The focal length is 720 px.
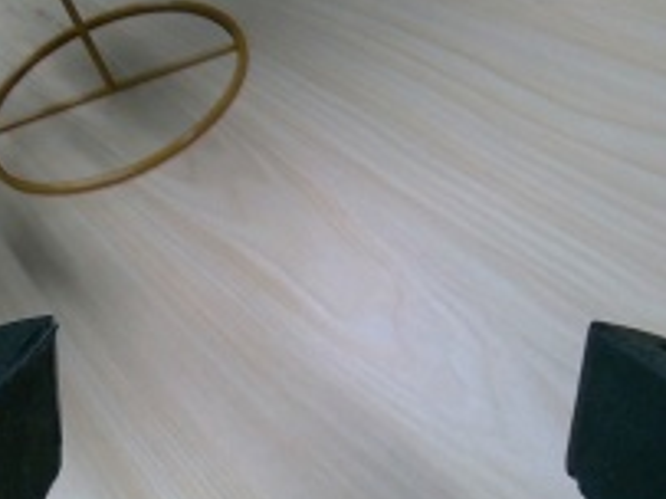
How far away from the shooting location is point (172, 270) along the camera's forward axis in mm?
302

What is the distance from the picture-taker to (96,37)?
44.5 cm

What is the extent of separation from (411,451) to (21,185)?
24.7cm

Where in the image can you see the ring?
(116, 93)

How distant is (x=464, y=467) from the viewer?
225 mm

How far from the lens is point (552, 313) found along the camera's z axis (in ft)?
0.838

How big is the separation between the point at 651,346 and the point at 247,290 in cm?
20.8

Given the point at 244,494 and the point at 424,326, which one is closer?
the point at 244,494

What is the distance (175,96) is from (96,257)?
11.1 cm

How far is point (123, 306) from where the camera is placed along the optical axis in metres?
0.294

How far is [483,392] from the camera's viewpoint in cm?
24.0

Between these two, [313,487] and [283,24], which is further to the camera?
[283,24]

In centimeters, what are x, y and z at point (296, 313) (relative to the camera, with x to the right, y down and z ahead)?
(-1.5, 2.5, 27.5)

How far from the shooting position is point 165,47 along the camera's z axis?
419mm

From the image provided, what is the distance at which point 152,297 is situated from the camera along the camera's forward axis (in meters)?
0.294

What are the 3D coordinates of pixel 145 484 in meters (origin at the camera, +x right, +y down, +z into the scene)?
(-0.065, 0.082, 0.239)

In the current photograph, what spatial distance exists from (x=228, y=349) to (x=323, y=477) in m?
0.066

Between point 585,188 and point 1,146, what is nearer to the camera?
point 585,188
